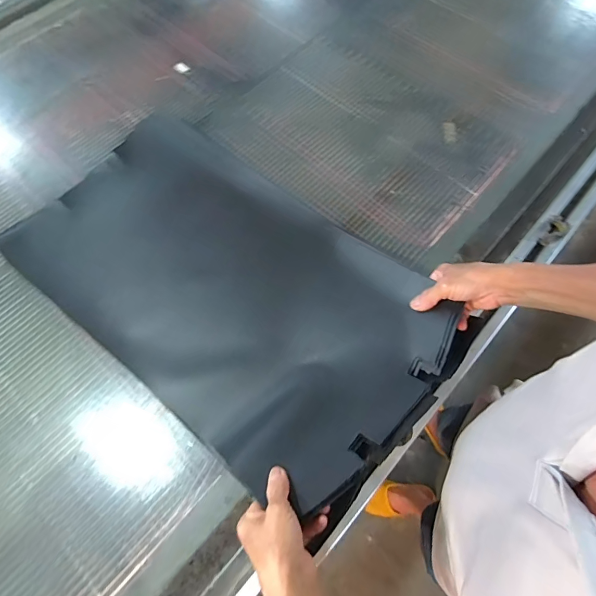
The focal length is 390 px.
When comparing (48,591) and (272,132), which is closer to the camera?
(48,591)

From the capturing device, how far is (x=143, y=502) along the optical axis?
22.14 inches

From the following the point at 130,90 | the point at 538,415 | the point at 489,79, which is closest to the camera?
the point at 538,415

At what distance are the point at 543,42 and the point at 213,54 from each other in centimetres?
76.1

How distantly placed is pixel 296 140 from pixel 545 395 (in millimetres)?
645

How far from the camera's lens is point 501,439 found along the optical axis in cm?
32.9

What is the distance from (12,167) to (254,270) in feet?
1.84

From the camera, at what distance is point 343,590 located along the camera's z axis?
1.22m

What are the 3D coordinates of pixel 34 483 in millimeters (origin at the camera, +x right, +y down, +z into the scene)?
(-355, 249, 587)

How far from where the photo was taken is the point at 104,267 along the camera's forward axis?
0.68 metres

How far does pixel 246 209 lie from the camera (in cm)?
68.8

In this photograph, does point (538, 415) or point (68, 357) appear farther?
point (68, 357)

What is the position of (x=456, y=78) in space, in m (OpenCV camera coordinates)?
(0.339, -0.470, 0.769)

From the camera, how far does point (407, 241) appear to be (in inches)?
25.67

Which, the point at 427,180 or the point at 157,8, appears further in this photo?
the point at 157,8

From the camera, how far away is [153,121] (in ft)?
2.58

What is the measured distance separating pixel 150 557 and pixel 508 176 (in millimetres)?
805

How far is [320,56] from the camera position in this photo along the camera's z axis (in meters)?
0.84

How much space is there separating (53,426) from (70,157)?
522 millimetres

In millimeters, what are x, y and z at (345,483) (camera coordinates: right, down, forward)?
(56, 207, 450)

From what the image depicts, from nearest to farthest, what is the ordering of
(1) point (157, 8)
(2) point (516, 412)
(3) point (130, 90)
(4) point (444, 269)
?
(2) point (516, 412) < (4) point (444, 269) < (3) point (130, 90) < (1) point (157, 8)

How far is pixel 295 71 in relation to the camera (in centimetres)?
83.9

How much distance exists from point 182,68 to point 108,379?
689mm
